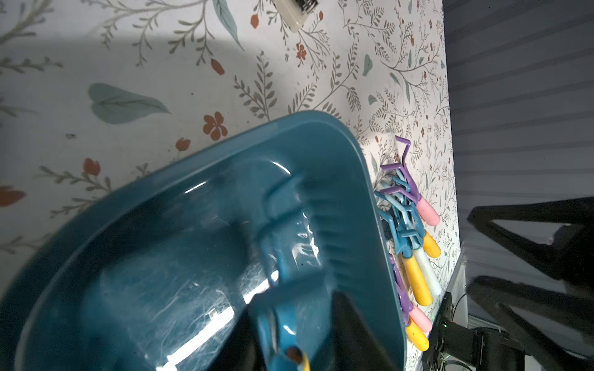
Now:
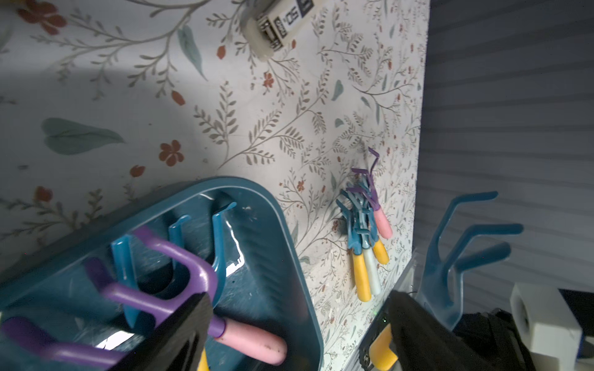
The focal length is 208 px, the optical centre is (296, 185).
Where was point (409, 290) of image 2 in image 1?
[463, 290]
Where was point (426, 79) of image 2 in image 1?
[448, 58]
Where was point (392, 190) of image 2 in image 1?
[432, 176]
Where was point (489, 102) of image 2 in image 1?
[525, 66]
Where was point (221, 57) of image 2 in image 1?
[255, 25]
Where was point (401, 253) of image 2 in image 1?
[449, 247]
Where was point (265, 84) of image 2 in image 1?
[299, 56]
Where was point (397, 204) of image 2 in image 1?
[439, 191]
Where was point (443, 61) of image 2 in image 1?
[463, 36]
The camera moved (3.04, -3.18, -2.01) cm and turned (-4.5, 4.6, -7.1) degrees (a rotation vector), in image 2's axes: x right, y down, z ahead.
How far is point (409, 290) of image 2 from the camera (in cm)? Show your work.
Match in image 1: (463, 290)
Lens distortion: small, but non-square pixels can throw off triangulation
Depth ≈ 72.0 cm
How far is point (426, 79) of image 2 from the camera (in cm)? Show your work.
Match in image 1: (448, 58)
Lens distortion: small, but non-square pixels can throw off triangulation
Depth ≈ 55.4 cm
